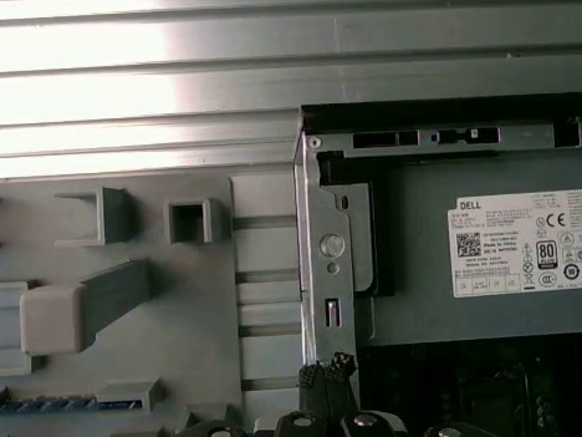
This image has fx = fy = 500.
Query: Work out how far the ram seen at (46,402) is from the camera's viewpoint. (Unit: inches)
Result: 13.8 in.
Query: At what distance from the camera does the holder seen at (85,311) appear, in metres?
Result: 0.227 m.
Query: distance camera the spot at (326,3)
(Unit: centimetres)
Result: 36.4 cm.
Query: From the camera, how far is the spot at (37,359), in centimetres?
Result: 35.5 cm.
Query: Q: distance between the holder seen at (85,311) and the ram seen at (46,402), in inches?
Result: 6.6 in.
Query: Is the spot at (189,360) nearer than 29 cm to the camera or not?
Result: No.
